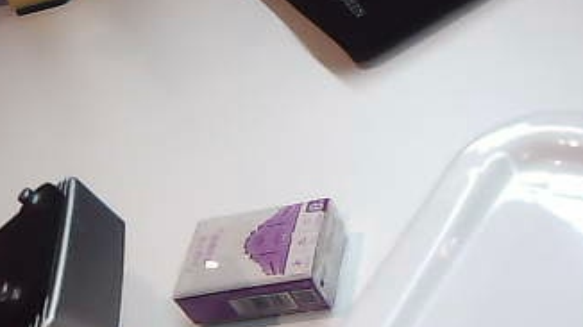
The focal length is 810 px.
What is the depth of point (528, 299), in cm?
32.2
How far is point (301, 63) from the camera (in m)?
0.555
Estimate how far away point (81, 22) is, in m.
0.773
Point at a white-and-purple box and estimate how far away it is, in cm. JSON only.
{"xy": [269, 261], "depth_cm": 37.9}
